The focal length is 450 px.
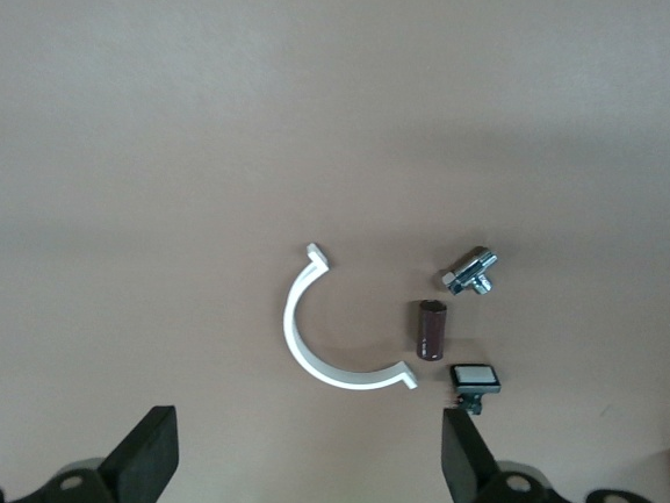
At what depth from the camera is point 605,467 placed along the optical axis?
1.855 ft

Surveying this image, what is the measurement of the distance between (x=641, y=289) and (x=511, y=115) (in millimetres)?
246

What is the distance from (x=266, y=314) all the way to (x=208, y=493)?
282mm

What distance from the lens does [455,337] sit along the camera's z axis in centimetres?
50.7

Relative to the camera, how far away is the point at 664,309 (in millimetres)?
492

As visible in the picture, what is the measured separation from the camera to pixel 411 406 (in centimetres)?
53.8

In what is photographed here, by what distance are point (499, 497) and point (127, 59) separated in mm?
457

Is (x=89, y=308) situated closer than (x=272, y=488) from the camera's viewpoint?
Yes

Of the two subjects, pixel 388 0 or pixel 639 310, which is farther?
pixel 639 310

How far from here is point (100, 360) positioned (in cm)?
52.4

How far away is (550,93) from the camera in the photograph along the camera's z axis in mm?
422

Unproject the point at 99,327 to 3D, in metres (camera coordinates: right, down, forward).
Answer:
(-0.269, 0.086, 0.510)

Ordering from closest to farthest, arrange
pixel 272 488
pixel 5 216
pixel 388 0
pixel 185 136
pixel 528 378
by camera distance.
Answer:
pixel 388 0
pixel 185 136
pixel 5 216
pixel 528 378
pixel 272 488

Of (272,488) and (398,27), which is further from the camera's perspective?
(272,488)

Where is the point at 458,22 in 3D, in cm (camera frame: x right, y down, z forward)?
(11.0, -20.4, 40.4)

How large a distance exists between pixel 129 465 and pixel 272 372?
1.379 ft

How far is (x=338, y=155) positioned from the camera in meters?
0.444

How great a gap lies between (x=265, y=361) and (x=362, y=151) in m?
0.263

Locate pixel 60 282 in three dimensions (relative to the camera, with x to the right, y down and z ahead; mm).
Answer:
(-301, 35, 493)

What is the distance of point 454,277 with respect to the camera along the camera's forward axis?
46.2 centimetres

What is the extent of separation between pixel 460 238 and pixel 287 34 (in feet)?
0.850

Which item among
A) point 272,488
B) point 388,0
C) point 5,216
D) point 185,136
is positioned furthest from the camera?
point 272,488

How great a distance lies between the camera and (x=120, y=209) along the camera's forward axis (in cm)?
46.5
